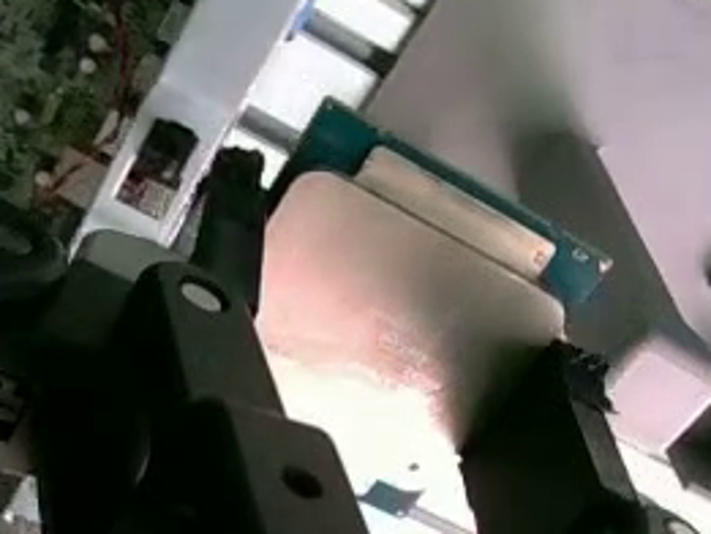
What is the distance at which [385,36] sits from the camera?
372 millimetres

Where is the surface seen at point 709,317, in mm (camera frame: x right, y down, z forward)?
(134, 20, 415)

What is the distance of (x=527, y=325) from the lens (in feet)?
0.484

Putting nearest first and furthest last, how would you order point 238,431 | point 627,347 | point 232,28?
point 238,431 < point 232,28 < point 627,347

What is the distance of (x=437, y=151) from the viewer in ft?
1.260

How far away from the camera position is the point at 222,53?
0.198 metres

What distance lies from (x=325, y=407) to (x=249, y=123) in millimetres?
249

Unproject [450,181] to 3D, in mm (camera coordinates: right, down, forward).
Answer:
(12, -11, 141)

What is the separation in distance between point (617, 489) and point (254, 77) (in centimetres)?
10.7

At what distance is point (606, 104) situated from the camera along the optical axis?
1.238 ft

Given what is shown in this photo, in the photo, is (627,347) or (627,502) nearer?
(627,502)

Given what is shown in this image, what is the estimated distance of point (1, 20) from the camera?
34.4 cm

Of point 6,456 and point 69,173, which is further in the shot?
point 69,173

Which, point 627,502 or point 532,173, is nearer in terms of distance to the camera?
point 627,502

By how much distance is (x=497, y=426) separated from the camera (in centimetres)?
14.8

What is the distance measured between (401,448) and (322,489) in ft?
0.224

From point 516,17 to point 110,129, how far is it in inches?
5.35

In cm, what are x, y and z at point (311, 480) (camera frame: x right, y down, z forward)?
(-0.4, 1.7, 8.7)

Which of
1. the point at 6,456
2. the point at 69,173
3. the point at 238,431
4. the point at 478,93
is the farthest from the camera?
the point at 478,93

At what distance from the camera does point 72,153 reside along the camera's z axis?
0.341m

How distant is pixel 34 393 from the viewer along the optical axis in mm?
106

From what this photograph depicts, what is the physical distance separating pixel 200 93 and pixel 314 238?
71mm

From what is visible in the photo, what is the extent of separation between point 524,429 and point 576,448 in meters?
0.012
